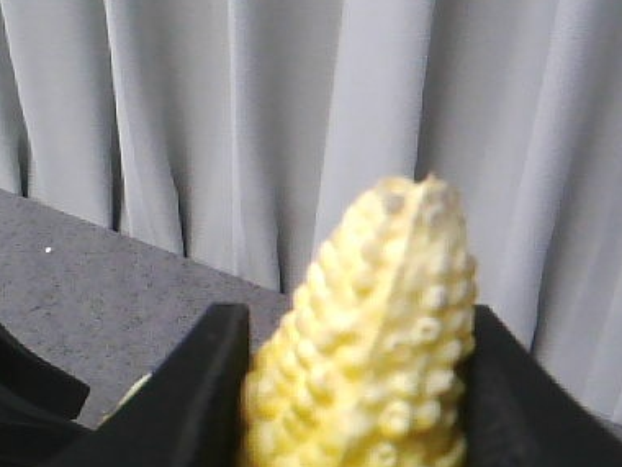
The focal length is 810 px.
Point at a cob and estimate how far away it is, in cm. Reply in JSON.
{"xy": [354, 439], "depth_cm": 8.3}
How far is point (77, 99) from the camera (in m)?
0.807
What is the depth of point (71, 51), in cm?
77.7
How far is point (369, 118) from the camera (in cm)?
65.6
